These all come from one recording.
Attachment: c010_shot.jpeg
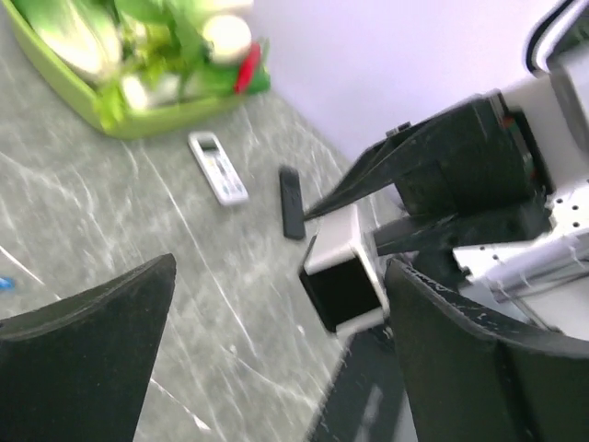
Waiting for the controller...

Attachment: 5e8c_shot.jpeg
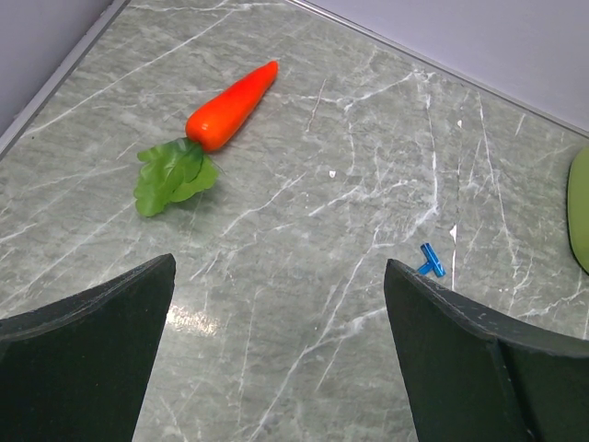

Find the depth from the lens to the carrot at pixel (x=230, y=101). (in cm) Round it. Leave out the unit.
41
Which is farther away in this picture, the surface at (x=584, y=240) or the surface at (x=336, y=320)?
surface at (x=584, y=240)
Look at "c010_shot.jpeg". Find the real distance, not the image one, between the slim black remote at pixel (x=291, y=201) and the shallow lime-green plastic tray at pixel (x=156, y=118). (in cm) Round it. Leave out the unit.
25
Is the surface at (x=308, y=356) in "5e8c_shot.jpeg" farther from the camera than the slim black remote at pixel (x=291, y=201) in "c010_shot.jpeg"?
no
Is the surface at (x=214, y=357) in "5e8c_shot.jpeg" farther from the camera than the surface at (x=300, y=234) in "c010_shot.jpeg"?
no
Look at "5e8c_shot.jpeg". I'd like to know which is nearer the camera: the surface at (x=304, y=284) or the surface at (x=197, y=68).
surface at (x=304, y=284)
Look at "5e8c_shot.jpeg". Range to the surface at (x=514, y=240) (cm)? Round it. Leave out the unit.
49
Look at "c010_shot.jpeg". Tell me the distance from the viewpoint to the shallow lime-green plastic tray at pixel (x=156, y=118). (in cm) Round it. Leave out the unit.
48
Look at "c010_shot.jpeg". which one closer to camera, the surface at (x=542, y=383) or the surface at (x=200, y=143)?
surface at (x=542, y=383)
